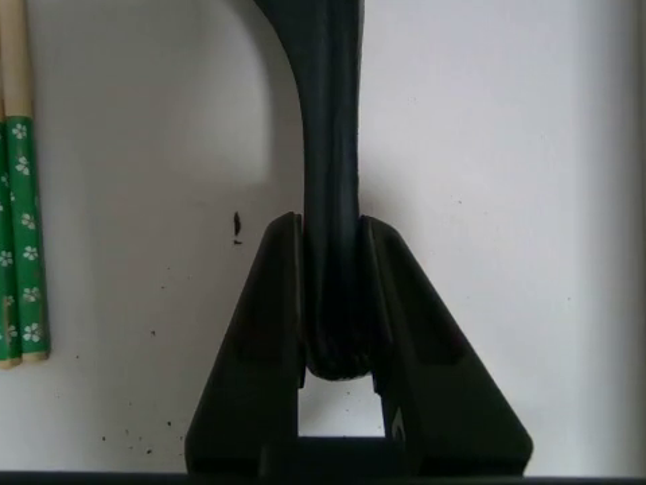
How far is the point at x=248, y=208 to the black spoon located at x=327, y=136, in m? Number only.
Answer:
0.04
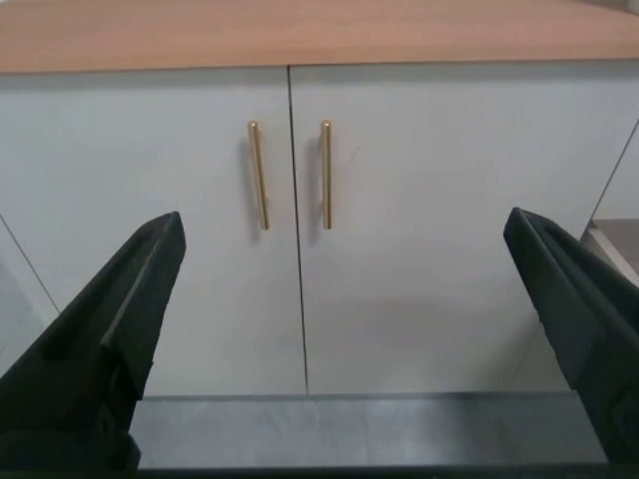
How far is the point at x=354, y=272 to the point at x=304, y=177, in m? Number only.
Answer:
0.18
